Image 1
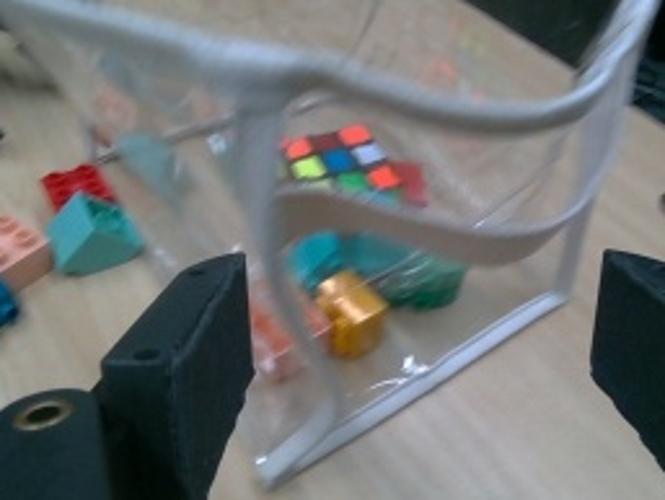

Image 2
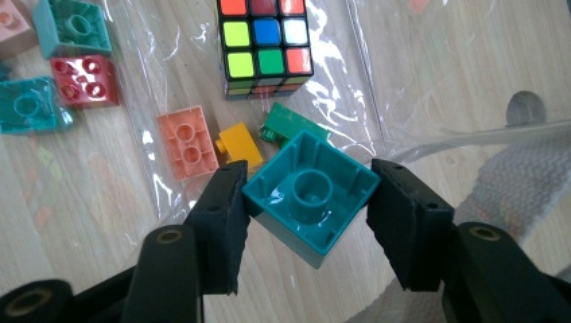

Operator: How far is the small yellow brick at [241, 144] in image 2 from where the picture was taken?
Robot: approximately 7.9 in
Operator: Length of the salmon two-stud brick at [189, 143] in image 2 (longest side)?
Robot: approximately 1.8 in
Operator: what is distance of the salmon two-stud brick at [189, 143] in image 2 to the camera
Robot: approximately 8.0 in
